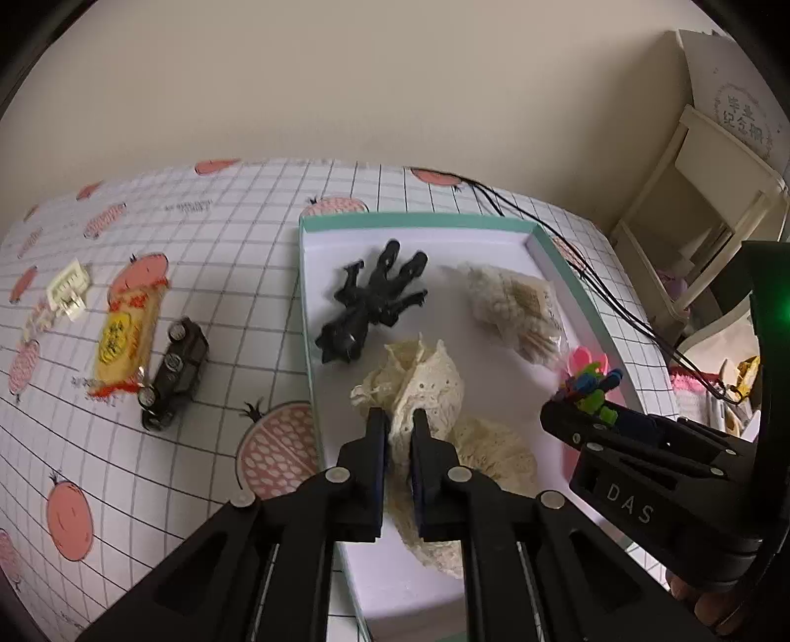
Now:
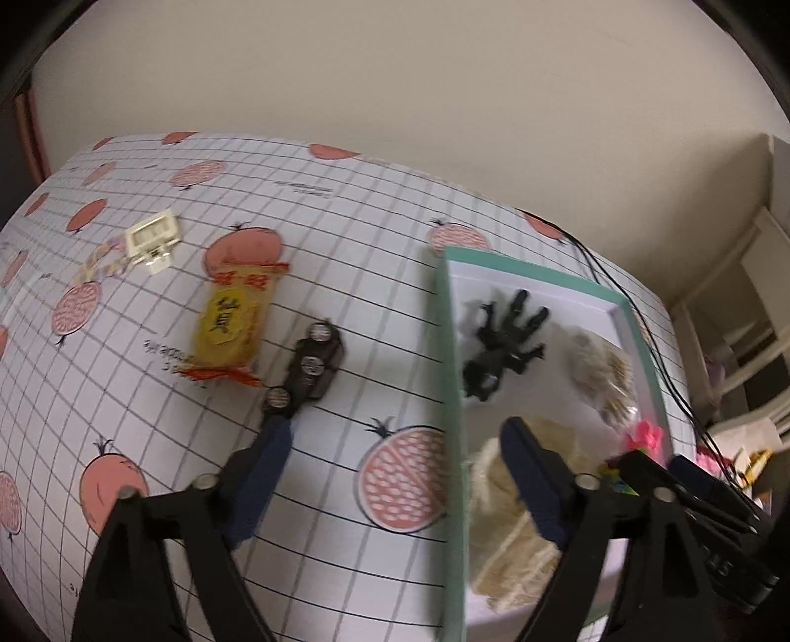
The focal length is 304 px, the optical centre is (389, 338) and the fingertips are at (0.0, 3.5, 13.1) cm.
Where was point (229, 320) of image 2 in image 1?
[117, 340]
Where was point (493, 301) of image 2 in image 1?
[361, 260]
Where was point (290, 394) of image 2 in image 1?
[155, 392]
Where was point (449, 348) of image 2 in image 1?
[304, 319]
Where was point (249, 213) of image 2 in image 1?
[142, 243]
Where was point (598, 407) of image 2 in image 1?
[513, 345]
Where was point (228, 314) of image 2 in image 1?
[116, 336]
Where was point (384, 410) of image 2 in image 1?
[255, 393]
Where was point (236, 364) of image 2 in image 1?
[127, 377]
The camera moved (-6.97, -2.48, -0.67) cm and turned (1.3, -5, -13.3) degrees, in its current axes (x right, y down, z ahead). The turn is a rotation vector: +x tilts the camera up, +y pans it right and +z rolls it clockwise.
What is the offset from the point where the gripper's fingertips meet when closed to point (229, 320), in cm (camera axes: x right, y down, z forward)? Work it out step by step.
In image 1: (117, 340)
Lens distortion: too large to triangulate
Estimated depth ~ 16.4 cm
Right of the camera ~ -9.6 cm
Down from the camera ~ -1.1 cm
Offset = (right, down, depth) - fingertips = (-9.6, -1.1, 16.4) - (0.0, 3.5, 13.1) = (-9.6, -4.6, 3.3) cm
Between the fingers? no
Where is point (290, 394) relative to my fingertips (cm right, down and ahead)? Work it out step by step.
In image 1: (155, 392)
Lens distortion: too large to triangulate
Estimated depth ~ 14.4 cm
Right of the camera ~ -5.0 cm
Down from the camera ~ 2.8 cm
Offset = (right, down, depth) - fingertips = (-5.0, 2.8, 14.4) - (0.0, 3.5, 13.1) = (-5.0, -0.7, 1.3) cm
Between the fingers? no
